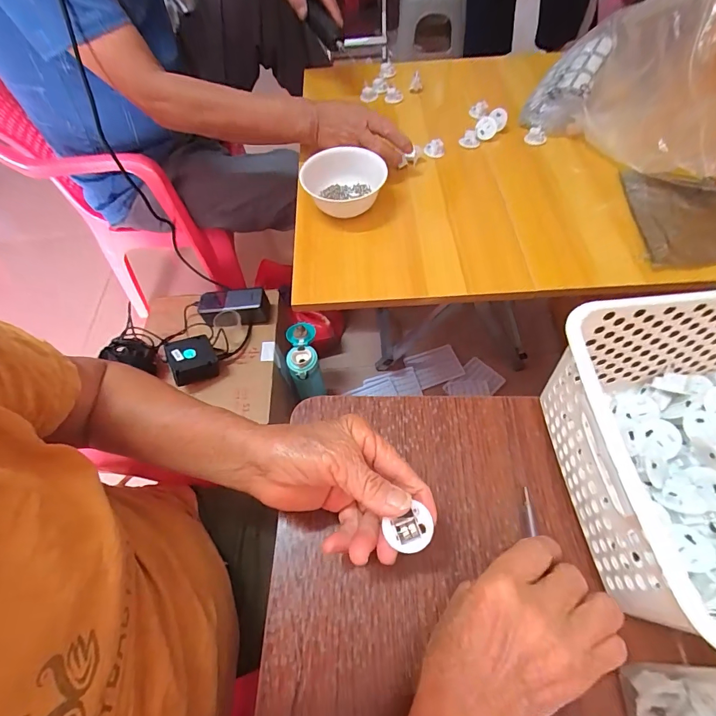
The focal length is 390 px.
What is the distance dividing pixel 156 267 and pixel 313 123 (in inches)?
37.57

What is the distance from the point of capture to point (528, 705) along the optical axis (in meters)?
0.208

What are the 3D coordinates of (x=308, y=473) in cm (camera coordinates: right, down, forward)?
(-3.2, 7.5, 25.2)

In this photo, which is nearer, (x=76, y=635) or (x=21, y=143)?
(x=76, y=635)

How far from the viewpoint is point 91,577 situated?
229mm

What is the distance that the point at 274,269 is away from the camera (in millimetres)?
952

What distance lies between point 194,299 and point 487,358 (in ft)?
2.333

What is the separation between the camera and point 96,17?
1.697ft

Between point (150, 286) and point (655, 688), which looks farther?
point (150, 286)

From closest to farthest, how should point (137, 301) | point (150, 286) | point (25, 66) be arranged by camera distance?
point (25, 66) → point (137, 301) → point (150, 286)

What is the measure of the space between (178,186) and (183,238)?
102mm

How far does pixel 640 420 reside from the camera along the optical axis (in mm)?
332

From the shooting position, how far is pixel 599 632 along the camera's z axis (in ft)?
0.709

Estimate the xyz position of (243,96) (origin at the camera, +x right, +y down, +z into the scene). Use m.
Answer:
(-0.168, -0.386, 0.573)

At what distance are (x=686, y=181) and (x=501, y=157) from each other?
25.6cm

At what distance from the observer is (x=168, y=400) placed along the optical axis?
0.317 metres

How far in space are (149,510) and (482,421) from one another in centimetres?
31.2

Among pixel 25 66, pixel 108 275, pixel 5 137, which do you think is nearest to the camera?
pixel 25 66

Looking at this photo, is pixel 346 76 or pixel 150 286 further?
pixel 150 286

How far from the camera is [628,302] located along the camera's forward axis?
0.276m

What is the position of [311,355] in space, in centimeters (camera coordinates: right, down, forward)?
(-9.5, -0.5, 79.2)

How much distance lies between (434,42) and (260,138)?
1.889m

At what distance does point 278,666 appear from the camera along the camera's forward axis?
0.270m
